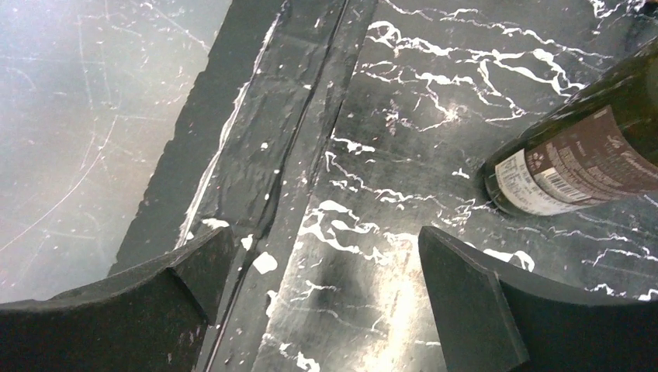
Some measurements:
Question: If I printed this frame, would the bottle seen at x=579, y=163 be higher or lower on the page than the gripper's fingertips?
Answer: higher

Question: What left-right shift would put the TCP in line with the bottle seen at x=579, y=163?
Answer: 14.9cm right

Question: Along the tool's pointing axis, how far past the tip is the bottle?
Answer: 5.4cm

